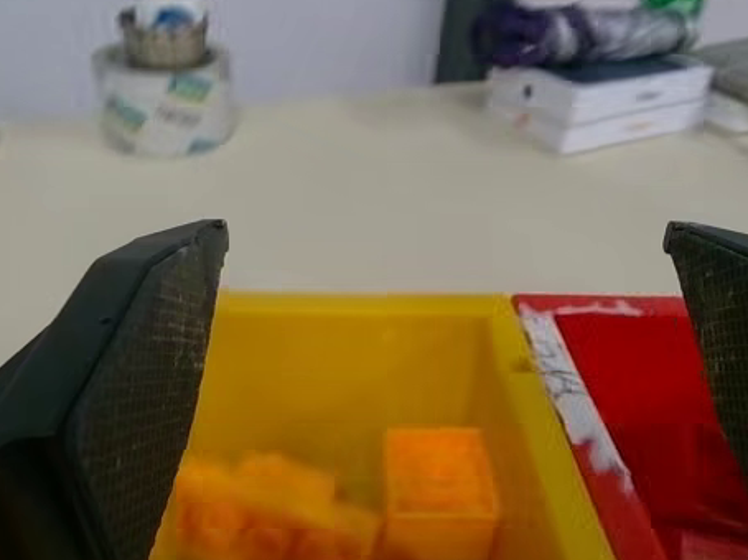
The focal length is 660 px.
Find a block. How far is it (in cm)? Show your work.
Location: (440, 498)
Opposite edges: (384, 504), (498, 504)
Apparent span = 498 - 384 = 114 px
Real span ≈ 3.3 cm
Depth = focal length * real span / apparent span = 660 * 3.3 / 114 = 19.1 cm
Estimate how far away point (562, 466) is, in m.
0.162
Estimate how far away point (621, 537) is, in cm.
14.5
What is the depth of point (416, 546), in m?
0.181
